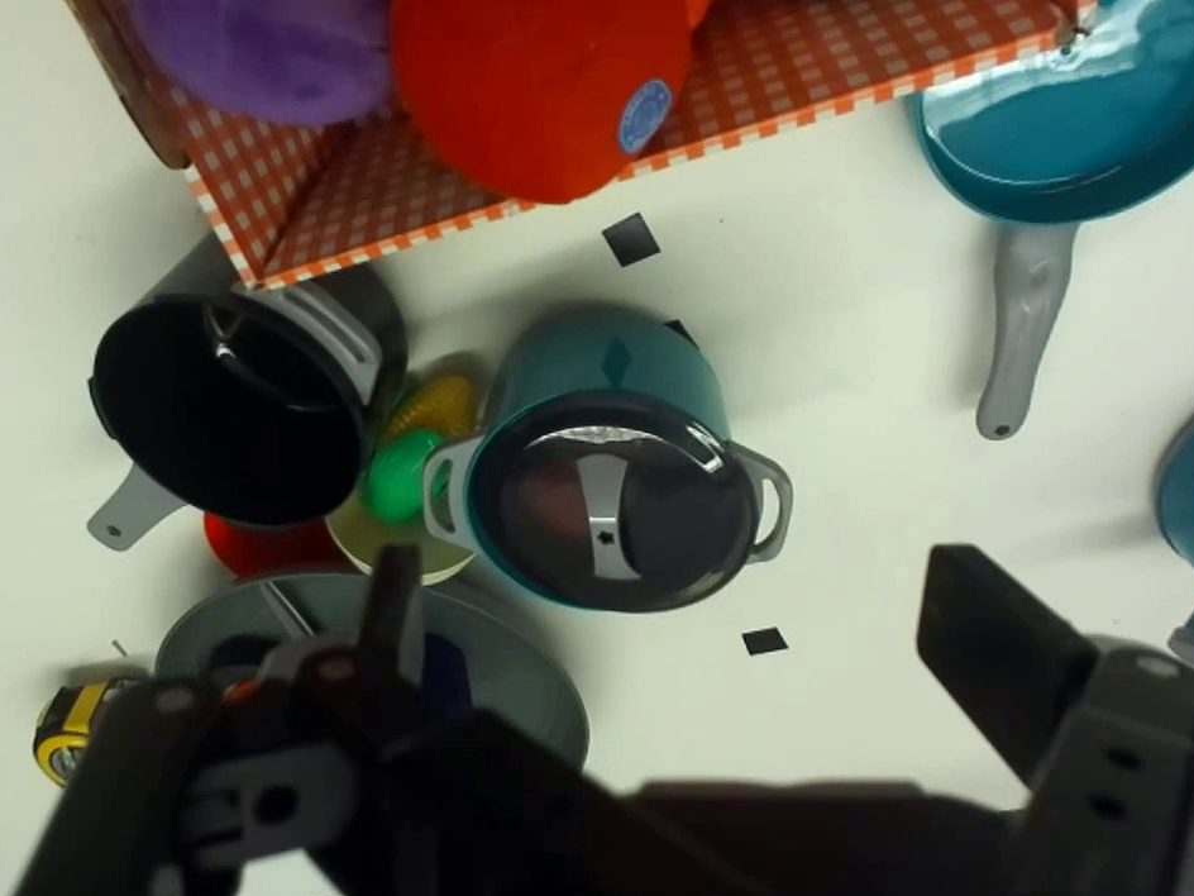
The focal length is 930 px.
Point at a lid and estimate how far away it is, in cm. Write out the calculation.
Position in the image: (610, 489)
Endpoints: (469, 502), (757, 502)
Size in pixels = 757 - 469 = 288 px
Real size ≈ 11.4 cm
Distance = focal length · real size / size in pixels = 930 · 11.4 / 288 = 36.8 cm
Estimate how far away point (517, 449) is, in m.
0.362
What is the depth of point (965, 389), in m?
0.421
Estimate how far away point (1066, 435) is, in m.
0.430
